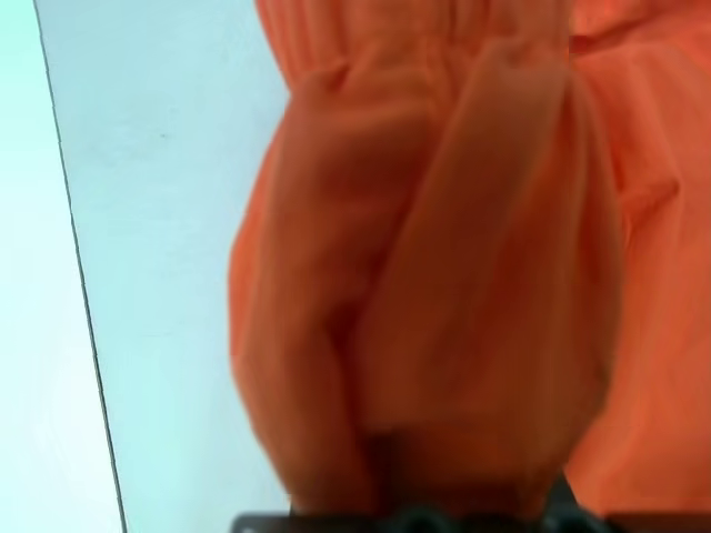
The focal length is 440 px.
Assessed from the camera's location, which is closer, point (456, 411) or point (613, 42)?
point (456, 411)

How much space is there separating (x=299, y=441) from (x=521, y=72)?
4.54 inches

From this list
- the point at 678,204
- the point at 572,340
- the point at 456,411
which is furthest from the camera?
the point at 678,204

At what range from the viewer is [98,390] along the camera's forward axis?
264 mm

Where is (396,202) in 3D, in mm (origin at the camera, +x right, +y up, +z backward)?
(10, 16, -119)

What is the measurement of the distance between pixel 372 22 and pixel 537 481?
12.2cm

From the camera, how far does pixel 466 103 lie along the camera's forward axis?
116mm

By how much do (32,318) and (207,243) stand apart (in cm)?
14.5

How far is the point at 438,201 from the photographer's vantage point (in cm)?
11.0

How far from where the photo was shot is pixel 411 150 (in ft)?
0.40

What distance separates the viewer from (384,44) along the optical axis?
122 millimetres

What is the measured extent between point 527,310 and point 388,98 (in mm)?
66

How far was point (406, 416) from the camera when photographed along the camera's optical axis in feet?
0.32

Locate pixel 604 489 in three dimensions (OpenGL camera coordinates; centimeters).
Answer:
(8.7, -8.0, -15.4)

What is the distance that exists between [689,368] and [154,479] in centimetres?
25.8

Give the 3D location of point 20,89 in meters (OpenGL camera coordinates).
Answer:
(-0.275, 0.141, -0.353)

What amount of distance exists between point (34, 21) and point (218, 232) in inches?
11.28

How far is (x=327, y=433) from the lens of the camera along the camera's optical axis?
9.8 cm

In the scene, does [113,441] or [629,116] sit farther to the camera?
[113,441]

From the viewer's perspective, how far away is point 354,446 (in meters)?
0.10

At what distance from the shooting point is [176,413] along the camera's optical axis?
0.24 metres

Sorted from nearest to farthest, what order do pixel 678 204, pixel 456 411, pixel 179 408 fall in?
pixel 456 411, pixel 678 204, pixel 179 408

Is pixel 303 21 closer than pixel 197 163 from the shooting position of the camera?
Yes
